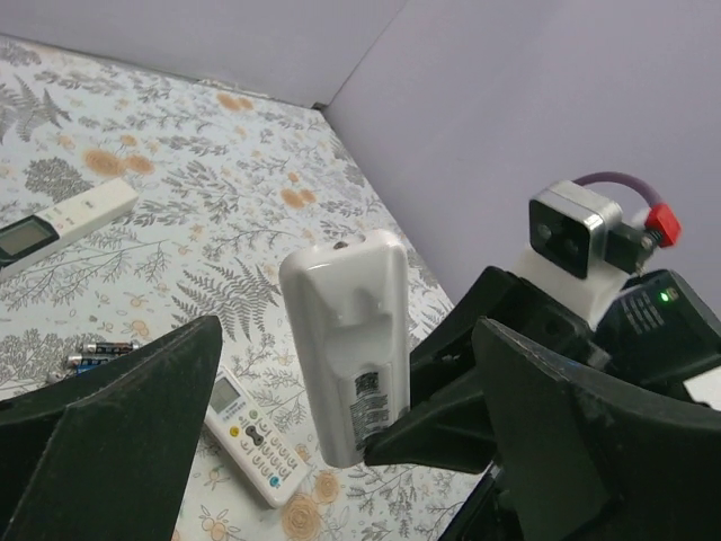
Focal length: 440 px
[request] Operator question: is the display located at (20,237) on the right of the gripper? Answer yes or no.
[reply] No.
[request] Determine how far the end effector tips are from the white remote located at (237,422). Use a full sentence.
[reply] The Euclidean distance from the gripper fingertips to the white remote located at (237,422) is 0.268 m.
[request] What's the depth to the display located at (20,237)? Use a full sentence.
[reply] Relative to the camera, the display located at (20,237) sits at a depth of 0.344 m.
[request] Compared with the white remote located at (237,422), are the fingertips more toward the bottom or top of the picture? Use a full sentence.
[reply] The fingertips are nearer the top of the picture than the white remote located at (237,422).
